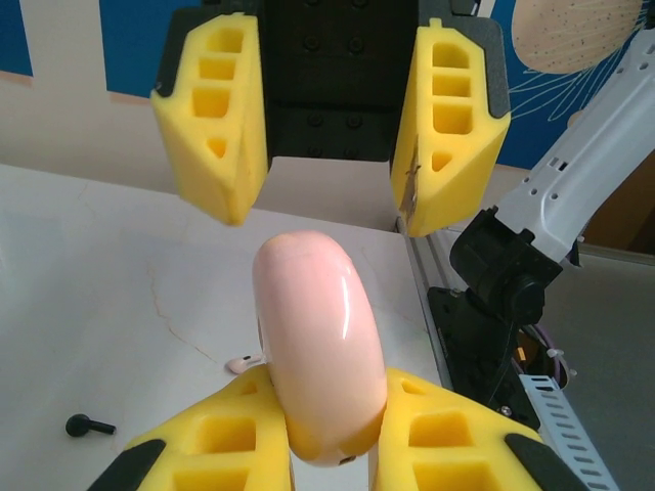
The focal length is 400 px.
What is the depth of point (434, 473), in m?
0.056
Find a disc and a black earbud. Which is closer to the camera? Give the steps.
Disc: pixel (312, 348), depth ~ 6.6 cm
Black earbud: pixel (87, 425), depth ~ 28.6 cm
Depths: 6.6 < 28.6
Closer to the camera: disc
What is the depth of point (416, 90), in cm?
11.2
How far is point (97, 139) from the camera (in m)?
0.655
